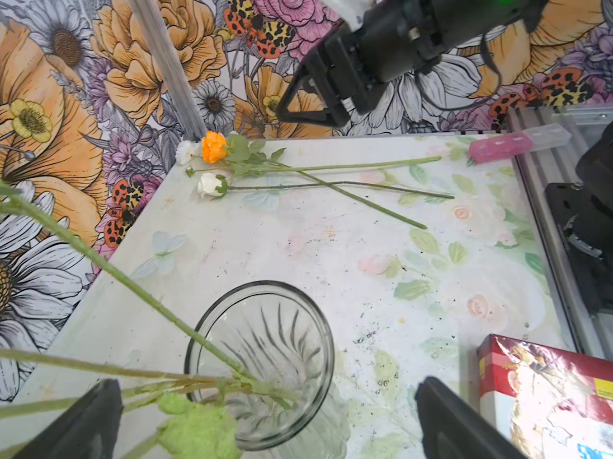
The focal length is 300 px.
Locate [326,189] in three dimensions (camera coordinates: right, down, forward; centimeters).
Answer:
(3.4, -7.2, 59.3)

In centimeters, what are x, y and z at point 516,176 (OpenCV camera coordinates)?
(34.1, -8.3, 54.8)

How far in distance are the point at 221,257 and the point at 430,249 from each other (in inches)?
13.25

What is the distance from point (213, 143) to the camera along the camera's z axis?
64.5cm

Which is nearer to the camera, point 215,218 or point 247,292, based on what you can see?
point 247,292

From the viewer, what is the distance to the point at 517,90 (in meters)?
0.64

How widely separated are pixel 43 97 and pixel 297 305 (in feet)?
1.77

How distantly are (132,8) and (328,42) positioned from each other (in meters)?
0.61

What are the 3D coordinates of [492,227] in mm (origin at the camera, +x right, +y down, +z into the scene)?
(272, -4, 493)

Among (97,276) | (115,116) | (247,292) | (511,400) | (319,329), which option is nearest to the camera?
(319,329)

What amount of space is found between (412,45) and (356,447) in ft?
1.20

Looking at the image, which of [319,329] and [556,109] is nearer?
[319,329]

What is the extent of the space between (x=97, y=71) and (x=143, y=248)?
1.074ft

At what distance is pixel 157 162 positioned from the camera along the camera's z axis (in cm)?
71.0

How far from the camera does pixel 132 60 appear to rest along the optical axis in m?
0.61

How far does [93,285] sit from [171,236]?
162mm

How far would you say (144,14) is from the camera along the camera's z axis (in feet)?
2.03

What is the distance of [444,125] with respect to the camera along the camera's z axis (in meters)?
0.71

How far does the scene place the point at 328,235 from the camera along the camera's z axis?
52.4 cm

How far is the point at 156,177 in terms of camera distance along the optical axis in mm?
704

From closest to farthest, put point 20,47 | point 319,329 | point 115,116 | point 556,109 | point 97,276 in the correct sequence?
point 319,329 < point 20,47 < point 97,276 < point 115,116 < point 556,109

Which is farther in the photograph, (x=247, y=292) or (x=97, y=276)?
(x=97, y=276)

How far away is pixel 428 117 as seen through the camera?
70.5 cm
